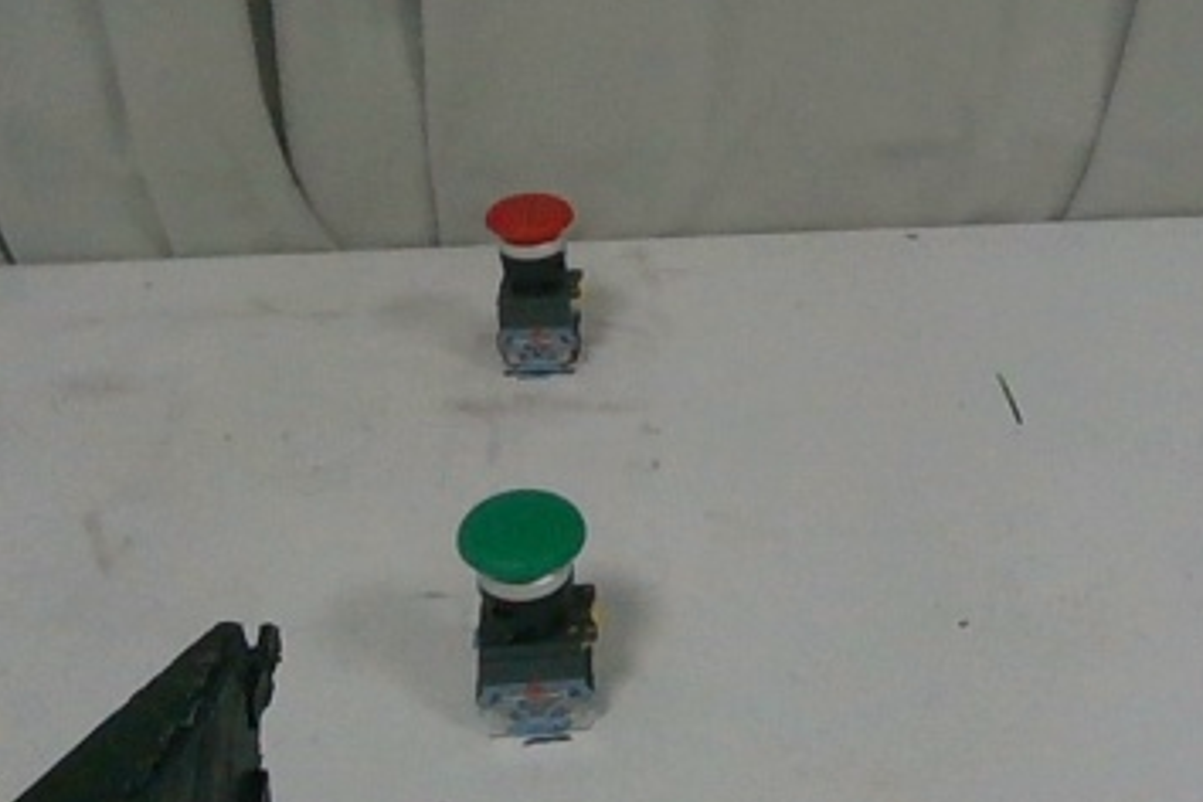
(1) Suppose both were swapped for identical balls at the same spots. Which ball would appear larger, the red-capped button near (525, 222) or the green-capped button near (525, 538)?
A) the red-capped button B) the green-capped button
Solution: B) the green-capped button
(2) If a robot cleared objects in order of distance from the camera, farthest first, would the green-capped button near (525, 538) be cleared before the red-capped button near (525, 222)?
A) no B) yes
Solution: A) no
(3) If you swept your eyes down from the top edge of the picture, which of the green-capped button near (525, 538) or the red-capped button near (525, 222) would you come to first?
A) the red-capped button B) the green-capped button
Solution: A) the red-capped button
